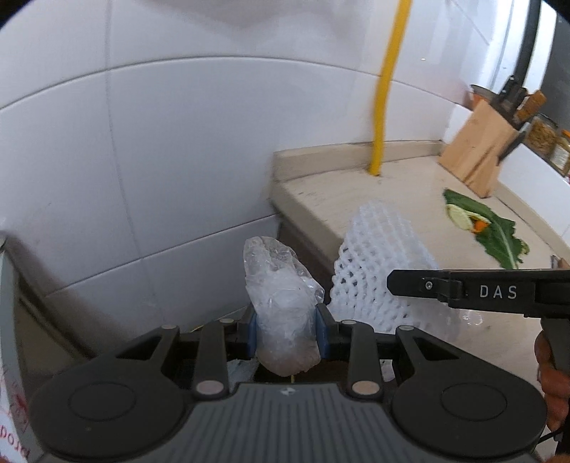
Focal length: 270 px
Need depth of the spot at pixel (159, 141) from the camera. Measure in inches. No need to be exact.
10 inches.
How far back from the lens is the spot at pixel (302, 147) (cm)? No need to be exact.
37 centimetres.
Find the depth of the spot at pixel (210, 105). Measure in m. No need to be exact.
0.25 metres.
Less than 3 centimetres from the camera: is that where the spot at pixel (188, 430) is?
Nope.
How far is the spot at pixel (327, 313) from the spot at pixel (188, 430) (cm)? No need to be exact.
9 centimetres.
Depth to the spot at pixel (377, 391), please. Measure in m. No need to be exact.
0.06 metres.
